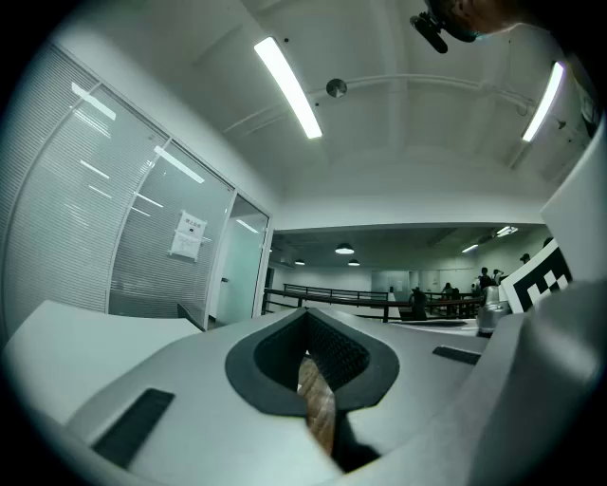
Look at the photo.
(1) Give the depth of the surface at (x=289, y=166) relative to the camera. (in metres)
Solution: 3.057 metres
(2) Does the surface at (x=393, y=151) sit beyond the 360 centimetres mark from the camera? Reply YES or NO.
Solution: NO
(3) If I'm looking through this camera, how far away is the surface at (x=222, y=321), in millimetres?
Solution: 2427 millimetres
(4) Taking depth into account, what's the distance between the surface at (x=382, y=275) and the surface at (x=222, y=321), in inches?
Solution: 279.7 inches
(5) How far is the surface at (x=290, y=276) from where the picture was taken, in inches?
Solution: 320.5 inches
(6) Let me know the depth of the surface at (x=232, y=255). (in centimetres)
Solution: 278.7 centimetres
